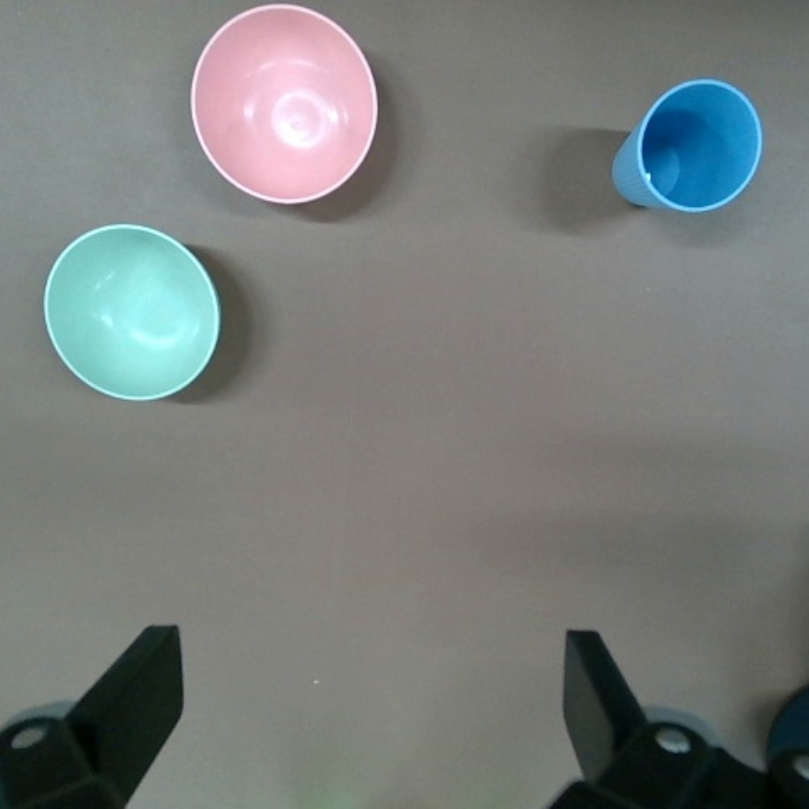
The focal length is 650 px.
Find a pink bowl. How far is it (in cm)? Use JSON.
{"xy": [285, 91], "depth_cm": 50.7}
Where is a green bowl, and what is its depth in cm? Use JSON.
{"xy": [132, 304], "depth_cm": 54.3}
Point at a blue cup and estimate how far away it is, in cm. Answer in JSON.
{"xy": [690, 159], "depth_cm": 51.1}
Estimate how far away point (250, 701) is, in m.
0.634
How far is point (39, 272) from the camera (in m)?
0.547
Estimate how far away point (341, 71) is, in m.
0.488
